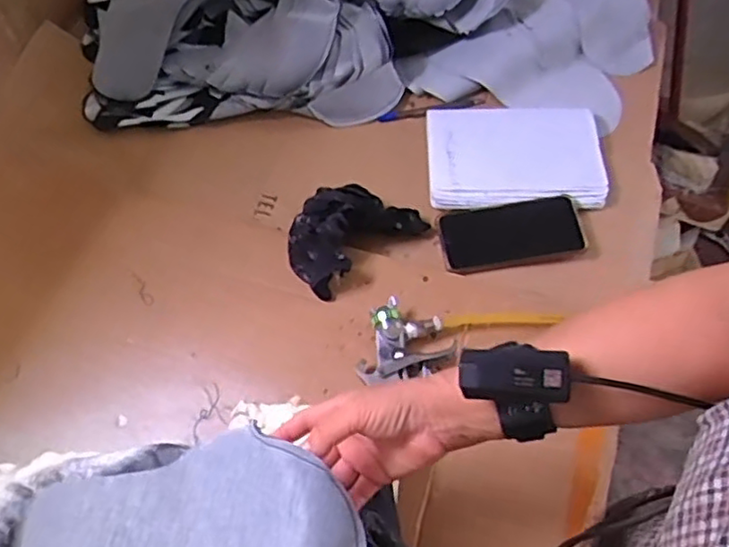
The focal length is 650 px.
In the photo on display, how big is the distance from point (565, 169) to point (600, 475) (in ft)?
1.180

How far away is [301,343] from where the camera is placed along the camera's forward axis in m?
0.691

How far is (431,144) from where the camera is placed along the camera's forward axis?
0.798m

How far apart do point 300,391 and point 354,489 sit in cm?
16.5

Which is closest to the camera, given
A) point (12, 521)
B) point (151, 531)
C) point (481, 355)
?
point (481, 355)

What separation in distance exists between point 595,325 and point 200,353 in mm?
407

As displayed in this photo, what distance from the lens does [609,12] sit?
873 millimetres

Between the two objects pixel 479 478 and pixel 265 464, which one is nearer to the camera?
pixel 265 464

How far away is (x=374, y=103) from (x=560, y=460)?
481 mm

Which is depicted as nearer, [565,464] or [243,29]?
[565,464]

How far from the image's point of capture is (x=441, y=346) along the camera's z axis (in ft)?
2.190

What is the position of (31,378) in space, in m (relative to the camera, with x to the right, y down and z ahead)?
(-0.338, 0.107, 0.663)

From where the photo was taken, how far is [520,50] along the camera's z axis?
85.9 cm

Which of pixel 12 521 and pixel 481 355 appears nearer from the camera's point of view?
pixel 481 355

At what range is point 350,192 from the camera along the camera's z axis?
2.401ft

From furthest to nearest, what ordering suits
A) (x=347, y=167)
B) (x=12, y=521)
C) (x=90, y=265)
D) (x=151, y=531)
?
(x=347, y=167), (x=90, y=265), (x=12, y=521), (x=151, y=531)

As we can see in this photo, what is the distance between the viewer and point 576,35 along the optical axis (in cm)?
86.9

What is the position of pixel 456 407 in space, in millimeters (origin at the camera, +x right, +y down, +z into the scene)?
(67, 98, 475)

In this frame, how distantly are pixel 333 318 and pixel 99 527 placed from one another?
0.302 metres

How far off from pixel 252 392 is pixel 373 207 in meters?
0.245

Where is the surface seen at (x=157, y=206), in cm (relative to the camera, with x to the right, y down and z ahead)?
(-24.1, -7.8, 75.9)

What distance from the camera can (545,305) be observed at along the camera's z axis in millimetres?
708

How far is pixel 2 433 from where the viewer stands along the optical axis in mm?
643
